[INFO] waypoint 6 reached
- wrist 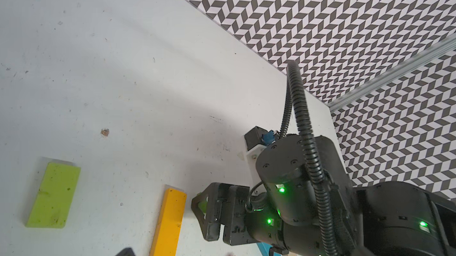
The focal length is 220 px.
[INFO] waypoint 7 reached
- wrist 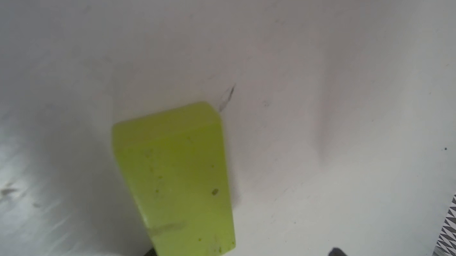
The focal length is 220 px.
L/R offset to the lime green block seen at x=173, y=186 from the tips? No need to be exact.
Left: 2 cm
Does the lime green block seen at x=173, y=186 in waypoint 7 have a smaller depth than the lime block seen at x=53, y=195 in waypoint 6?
Yes
